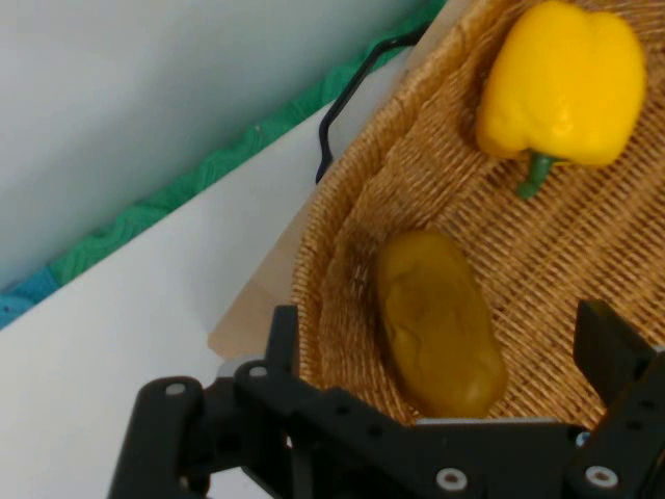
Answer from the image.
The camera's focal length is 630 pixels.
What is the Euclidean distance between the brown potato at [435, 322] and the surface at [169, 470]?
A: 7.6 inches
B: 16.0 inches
A
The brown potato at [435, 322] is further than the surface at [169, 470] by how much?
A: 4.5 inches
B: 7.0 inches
B
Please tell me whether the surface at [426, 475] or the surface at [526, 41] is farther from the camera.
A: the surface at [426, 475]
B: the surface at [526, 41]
B
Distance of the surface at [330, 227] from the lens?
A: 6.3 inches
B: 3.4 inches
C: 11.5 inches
C
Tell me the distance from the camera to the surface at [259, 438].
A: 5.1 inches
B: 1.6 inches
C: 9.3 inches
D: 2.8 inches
A
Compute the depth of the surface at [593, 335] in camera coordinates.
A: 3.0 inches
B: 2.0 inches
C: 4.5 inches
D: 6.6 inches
D
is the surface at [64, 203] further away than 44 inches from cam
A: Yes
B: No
B
